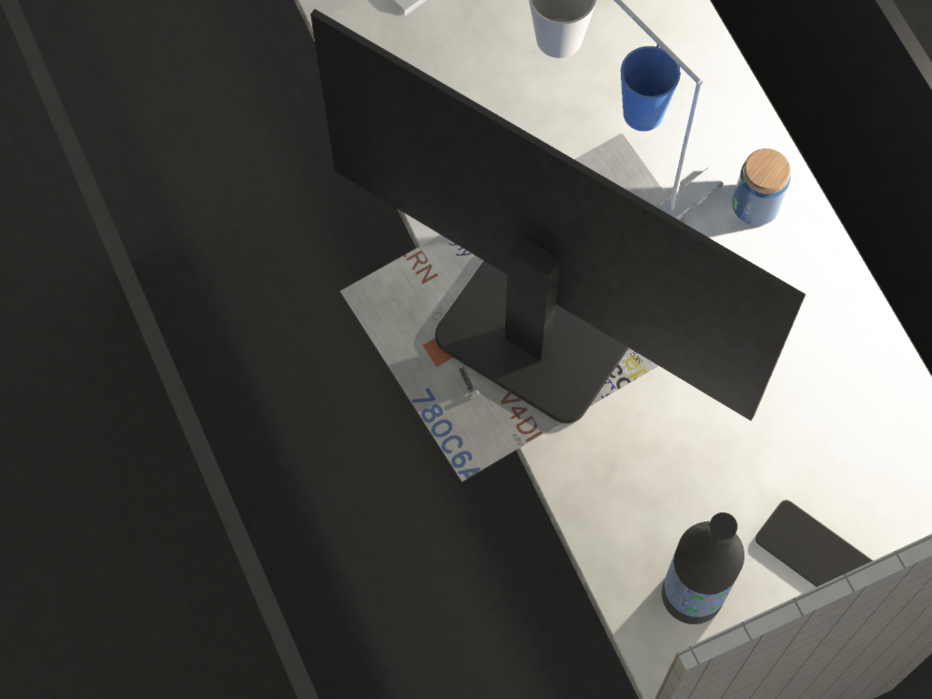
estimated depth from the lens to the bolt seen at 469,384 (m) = 2.34
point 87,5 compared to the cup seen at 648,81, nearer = cup seen at 648,81
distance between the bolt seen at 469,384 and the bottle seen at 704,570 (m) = 0.44
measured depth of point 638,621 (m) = 2.24
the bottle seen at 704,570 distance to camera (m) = 2.05
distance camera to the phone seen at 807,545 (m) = 2.27
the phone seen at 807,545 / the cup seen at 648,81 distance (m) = 0.60
